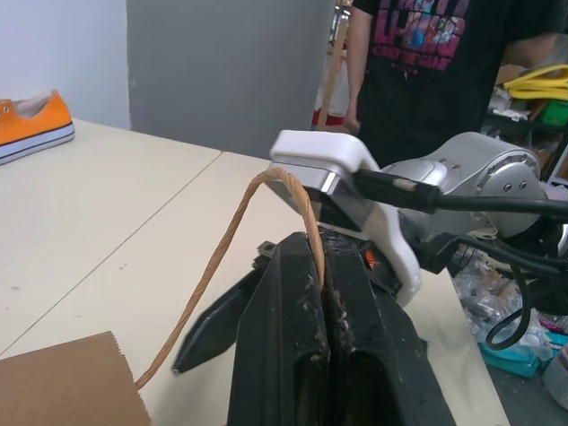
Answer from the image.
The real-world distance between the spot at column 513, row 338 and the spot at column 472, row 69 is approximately 81.1 cm.
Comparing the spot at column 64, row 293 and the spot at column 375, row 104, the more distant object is the spot at column 375, row 104.
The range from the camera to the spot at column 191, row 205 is 47.0 cm.
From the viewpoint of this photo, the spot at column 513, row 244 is 23.0 cm away.
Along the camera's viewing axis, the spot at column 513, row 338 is 29.1 cm out.
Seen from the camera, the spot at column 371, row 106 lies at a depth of 96.9 cm.
